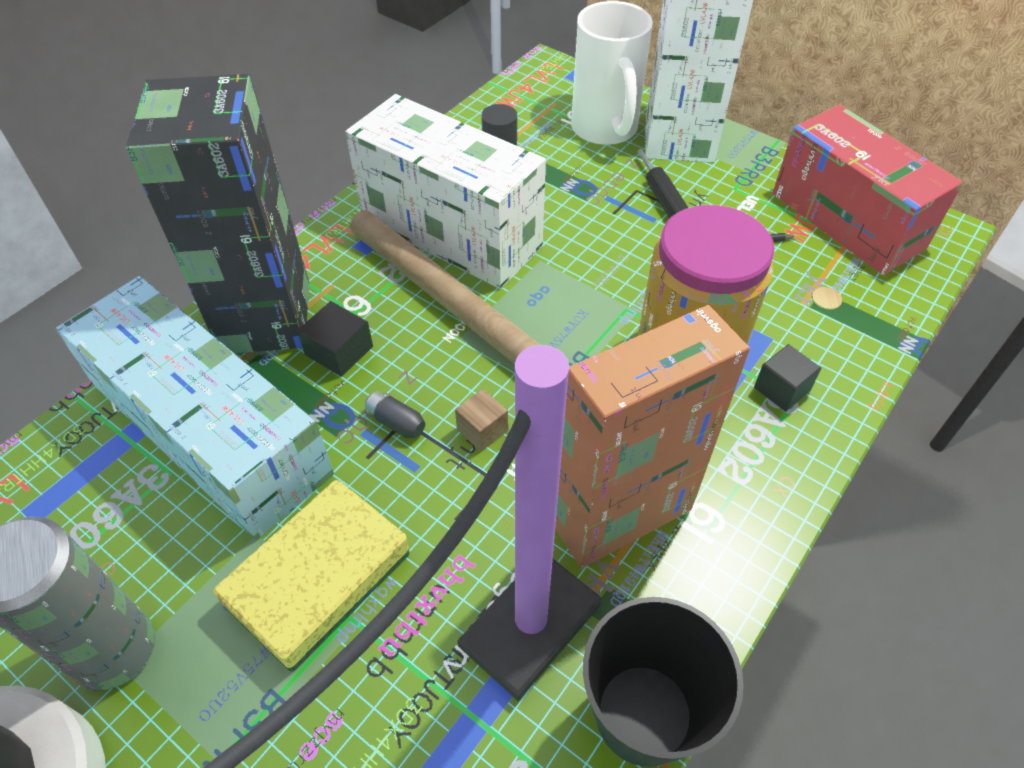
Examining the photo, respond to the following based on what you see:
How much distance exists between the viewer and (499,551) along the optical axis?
0.561 meters

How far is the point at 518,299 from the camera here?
0.704 meters

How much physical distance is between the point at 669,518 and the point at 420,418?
0.640 ft

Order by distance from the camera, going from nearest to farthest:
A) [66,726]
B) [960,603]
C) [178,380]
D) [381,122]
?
[66,726], [178,380], [381,122], [960,603]

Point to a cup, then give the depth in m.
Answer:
[661,681], 0.503 m

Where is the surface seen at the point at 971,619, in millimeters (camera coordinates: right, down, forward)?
(803, 412, 1421)

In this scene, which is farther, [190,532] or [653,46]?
[653,46]

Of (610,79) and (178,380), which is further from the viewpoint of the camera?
(610,79)

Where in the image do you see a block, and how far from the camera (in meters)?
[335, 338], 0.636 meters

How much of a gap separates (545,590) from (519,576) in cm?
2.3

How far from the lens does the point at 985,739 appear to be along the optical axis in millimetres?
1301

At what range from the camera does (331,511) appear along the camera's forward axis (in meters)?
0.550

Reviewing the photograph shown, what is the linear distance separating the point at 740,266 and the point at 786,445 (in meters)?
0.150

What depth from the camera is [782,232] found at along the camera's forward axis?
75.4 cm

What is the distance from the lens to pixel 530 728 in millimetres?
491

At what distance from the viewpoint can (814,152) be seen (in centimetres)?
72.0

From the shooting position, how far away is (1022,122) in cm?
79.8

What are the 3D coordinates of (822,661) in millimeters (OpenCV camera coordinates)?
(526, 470, 1377)

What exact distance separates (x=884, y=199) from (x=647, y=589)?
1.284 ft
